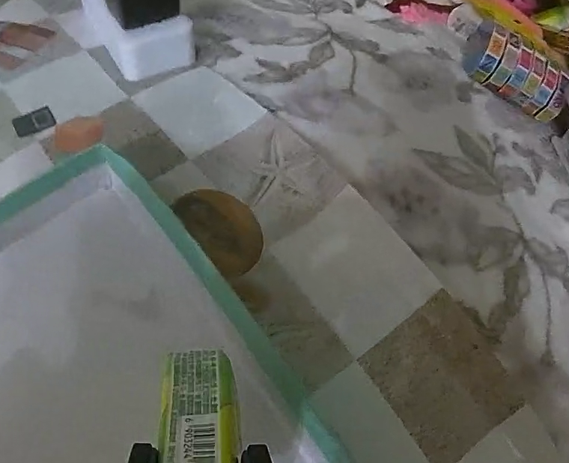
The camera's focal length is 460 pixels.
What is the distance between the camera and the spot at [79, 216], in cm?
21.1 centimeters
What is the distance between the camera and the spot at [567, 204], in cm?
27.5 centimeters
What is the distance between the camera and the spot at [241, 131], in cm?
25.8 centimeters
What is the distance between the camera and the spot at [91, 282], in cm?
19.5 centimeters
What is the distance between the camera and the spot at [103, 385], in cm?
17.1 centimeters
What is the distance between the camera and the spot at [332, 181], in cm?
24.1 centimeters
